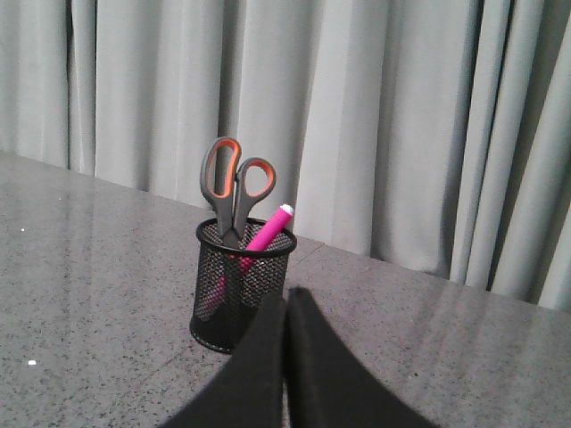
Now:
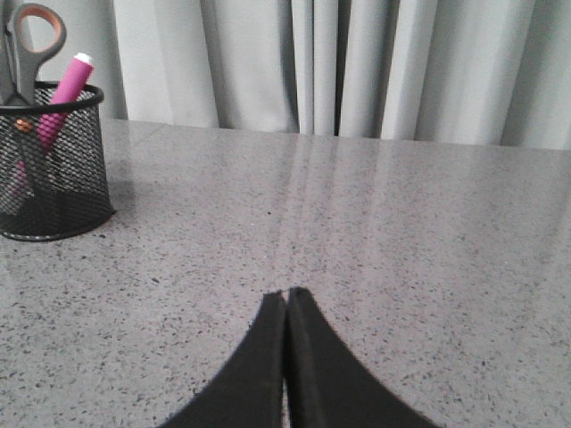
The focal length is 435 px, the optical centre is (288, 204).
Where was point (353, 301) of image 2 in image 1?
out of view
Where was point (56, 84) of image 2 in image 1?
[261, 222]
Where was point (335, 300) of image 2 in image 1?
out of view
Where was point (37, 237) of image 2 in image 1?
[221, 348]
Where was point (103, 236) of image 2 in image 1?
hidden
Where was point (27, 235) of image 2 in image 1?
[213, 344]
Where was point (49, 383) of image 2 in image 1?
out of view
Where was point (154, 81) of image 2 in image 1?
[323, 207]
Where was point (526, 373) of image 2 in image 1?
out of view
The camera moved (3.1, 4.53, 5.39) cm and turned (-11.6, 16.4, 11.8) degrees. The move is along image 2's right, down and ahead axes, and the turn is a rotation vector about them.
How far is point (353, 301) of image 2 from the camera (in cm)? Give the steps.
In image 1: out of view, so can't triangulate
Estimated depth ≈ 26.2 cm
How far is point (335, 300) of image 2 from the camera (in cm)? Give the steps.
In image 1: out of view, so can't triangulate
Estimated depth ≈ 26.2 cm
